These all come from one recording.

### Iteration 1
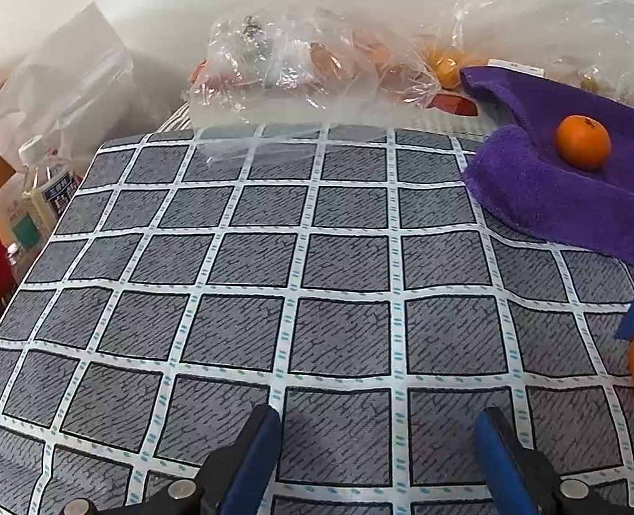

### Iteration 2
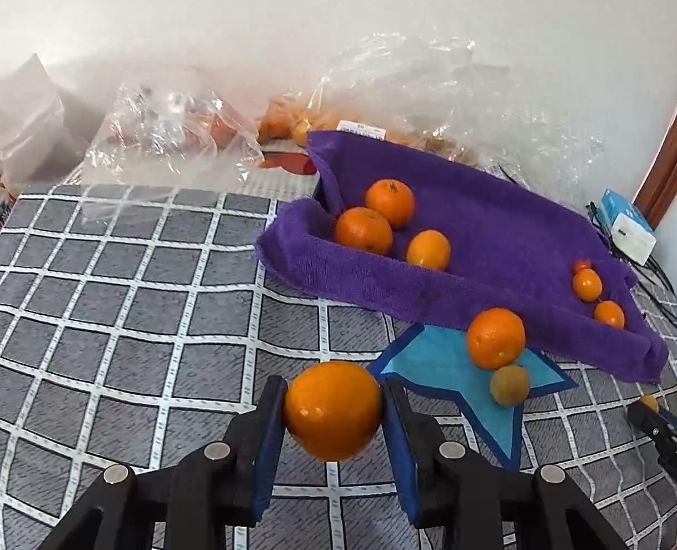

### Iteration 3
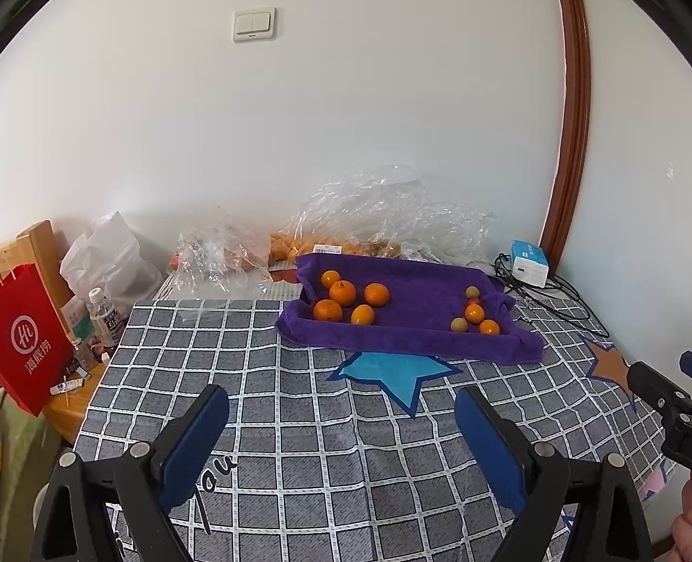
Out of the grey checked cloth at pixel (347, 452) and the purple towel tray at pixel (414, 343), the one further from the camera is the purple towel tray.
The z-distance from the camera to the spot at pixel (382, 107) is 54 centimetres.
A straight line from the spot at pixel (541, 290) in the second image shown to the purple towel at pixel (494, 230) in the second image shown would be 8 centimetres long.
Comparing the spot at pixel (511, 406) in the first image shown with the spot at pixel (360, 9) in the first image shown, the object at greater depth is the spot at pixel (360, 9) in the first image shown.
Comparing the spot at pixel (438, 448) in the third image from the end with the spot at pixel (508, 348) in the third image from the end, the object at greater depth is the spot at pixel (508, 348) in the third image from the end.
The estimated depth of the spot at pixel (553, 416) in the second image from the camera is 19 centimetres.
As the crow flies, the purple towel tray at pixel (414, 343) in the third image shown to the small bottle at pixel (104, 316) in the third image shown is 53 centimetres.
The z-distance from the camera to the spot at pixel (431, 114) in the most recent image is 55 centimetres.
